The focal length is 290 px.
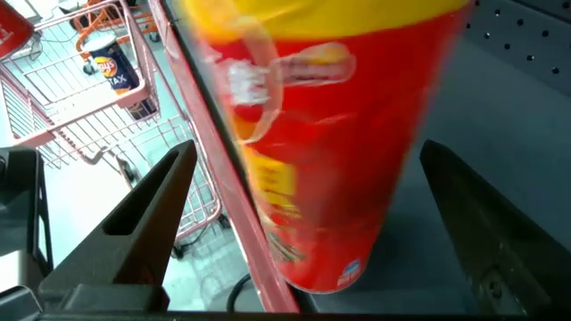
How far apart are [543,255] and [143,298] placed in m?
0.094

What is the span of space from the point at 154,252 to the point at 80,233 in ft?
5.133

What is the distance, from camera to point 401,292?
0.586ft

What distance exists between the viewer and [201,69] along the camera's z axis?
34.8 centimetres

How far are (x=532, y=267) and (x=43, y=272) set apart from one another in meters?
0.555

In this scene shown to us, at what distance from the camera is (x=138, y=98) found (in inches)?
27.03

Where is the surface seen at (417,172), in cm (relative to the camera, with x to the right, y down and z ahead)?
(10.1, 0.9, 23.0)

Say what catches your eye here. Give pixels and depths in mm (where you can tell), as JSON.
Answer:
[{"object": "blue can", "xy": [112, 66], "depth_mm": 675}, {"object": "wire cart", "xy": [80, 98]}]

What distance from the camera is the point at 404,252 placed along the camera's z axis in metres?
0.193

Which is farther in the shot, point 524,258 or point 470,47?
point 470,47

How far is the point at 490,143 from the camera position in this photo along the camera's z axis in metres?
0.244

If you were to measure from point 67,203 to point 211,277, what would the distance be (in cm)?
88.3

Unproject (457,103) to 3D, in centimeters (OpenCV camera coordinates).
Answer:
(15.8, -5.4, 27.4)

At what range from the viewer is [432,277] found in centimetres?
18.3

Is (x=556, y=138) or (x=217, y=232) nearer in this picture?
(x=556, y=138)

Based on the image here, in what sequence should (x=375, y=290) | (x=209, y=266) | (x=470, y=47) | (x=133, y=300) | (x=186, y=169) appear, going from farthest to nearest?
(x=209, y=266) → (x=470, y=47) → (x=375, y=290) → (x=186, y=169) → (x=133, y=300)

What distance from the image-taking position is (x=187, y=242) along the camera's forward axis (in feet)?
4.045

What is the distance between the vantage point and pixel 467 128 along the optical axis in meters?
0.255
